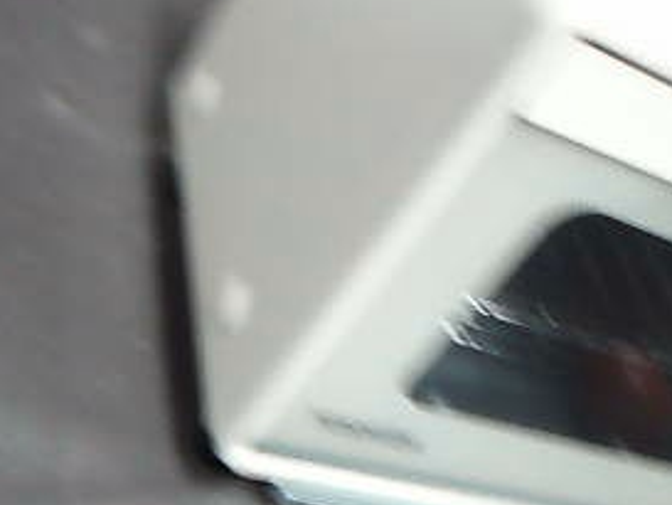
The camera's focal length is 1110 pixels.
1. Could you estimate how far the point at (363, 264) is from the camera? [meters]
The depth is 0.299 m.
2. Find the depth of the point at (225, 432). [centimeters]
Its depth is about 34.3 cm.
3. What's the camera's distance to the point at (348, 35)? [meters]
It's about 0.342 m away.
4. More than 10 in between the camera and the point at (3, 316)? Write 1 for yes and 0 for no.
1
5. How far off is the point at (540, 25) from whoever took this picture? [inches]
Roughly 10.1 in.
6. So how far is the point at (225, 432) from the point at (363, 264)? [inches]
About 3.1 in, straight-line.
